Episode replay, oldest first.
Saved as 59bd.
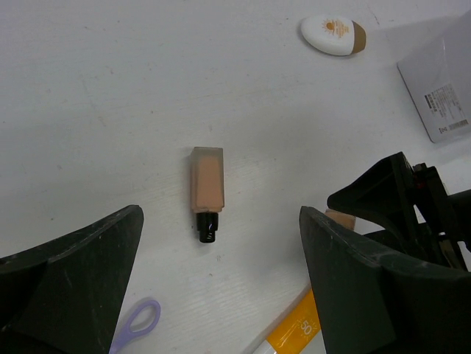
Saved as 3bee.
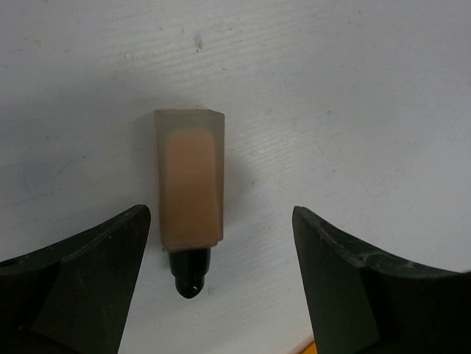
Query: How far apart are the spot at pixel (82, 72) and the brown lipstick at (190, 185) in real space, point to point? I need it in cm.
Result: A string stretched from the spot at pixel (82, 72) to the brown lipstick at (190, 185) would measure 7.5 centimetres.
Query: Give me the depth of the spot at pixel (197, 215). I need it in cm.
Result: Along the camera's viewing axis, the spot at pixel (197, 215) is 14.2 centimetres out.
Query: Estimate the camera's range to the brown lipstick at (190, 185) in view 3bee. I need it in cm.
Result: The brown lipstick at (190, 185) in view 3bee appears at a camera distance of 13.7 centimetres.
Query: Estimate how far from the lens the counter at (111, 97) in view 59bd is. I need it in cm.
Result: Seen from the camera, the counter at (111, 97) in view 59bd lies at a depth of 32.0 centimetres.
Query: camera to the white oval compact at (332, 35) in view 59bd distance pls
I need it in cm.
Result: Along the camera's viewing axis, the white oval compact at (332, 35) in view 59bd is 40.2 centimetres out.
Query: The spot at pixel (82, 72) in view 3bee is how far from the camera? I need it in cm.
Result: The camera depth at the spot at pixel (82, 72) in view 3bee is 13.8 centimetres.
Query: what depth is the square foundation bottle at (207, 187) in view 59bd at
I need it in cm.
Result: The range from the camera to the square foundation bottle at (207, 187) in view 59bd is 30.0 centimetres.
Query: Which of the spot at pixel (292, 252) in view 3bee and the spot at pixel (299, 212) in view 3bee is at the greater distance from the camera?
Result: When the spot at pixel (292, 252) in view 3bee and the spot at pixel (299, 212) in view 3bee are compared by camera distance, the farther is the spot at pixel (292, 252) in view 3bee.
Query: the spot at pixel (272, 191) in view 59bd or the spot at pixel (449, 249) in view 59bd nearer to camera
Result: Between the spot at pixel (449, 249) in view 59bd and the spot at pixel (272, 191) in view 59bd, the nearer to the camera turns out to be the spot at pixel (449, 249) in view 59bd.
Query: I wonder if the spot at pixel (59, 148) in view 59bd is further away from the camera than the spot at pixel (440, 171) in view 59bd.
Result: No.
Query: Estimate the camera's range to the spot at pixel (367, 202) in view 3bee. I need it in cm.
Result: The spot at pixel (367, 202) in view 3bee appears at a camera distance of 20.9 centimetres.
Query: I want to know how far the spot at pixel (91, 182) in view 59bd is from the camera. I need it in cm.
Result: The spot at pixel (91, 182) in view 59bd lies at roughly 29.8 centimetres from the camera.
